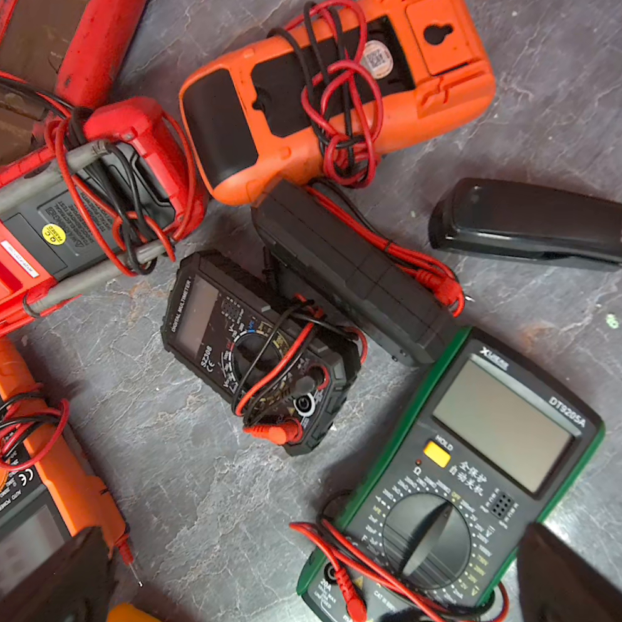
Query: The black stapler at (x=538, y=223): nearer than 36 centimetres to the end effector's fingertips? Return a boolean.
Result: true
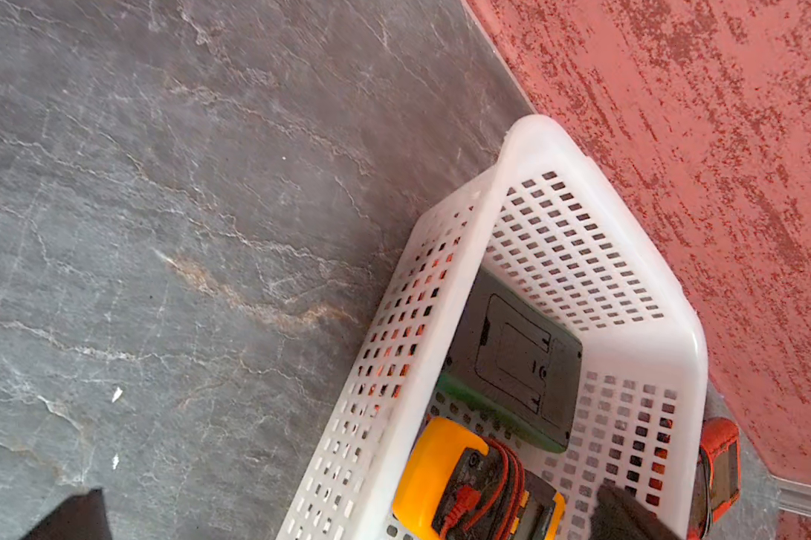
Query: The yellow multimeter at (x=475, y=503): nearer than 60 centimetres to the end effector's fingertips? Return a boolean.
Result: true
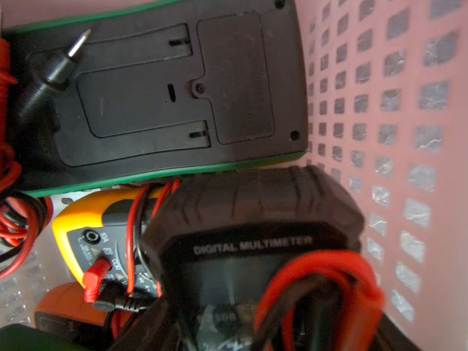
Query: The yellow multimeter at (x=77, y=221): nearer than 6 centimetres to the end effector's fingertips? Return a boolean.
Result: false
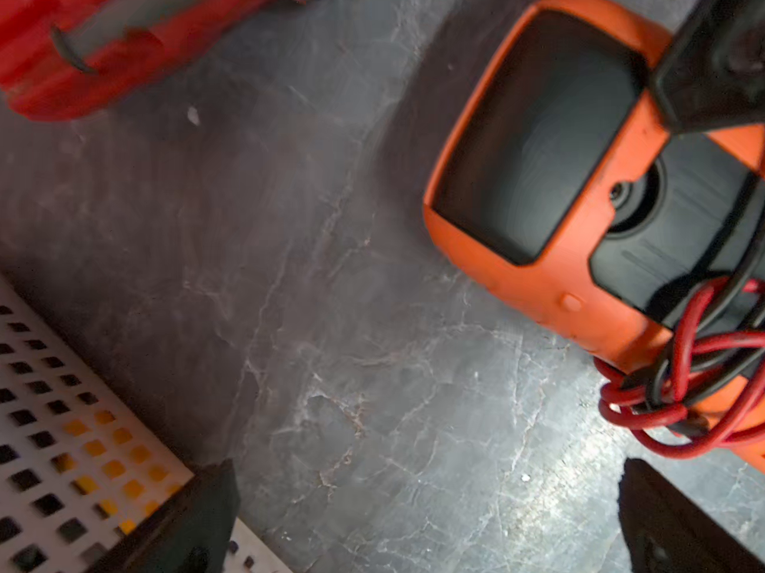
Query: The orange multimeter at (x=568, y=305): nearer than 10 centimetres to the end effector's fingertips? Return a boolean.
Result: true
